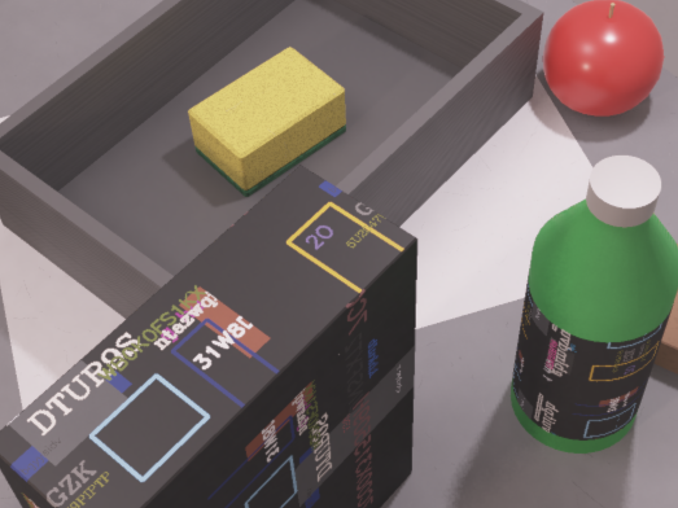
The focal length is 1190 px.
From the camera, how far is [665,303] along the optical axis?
1.793 feet

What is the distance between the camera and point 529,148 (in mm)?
777

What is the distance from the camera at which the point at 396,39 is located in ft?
2.75

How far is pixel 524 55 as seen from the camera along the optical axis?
75.6 cm

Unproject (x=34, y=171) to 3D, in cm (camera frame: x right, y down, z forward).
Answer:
(-19.1, -5.2, 73.8)

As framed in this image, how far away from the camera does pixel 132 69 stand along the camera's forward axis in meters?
0.76

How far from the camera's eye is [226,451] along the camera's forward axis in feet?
1.44

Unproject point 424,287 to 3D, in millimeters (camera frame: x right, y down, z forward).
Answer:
(51, 20, 713)

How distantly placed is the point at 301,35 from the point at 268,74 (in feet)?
0.30

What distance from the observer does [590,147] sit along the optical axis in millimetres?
776

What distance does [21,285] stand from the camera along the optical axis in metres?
0.72

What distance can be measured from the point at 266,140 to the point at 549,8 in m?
0.25

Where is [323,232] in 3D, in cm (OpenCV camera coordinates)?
(-0.6, -0.9, 47.8)

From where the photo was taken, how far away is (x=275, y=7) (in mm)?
854
